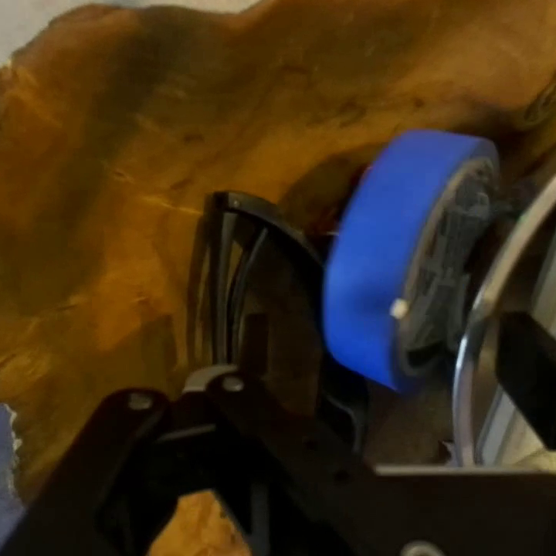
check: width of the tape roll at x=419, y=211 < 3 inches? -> yes
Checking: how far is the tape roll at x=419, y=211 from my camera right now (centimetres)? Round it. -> Roughly 16 centimetres.
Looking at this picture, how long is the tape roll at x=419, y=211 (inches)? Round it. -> 3 inches.
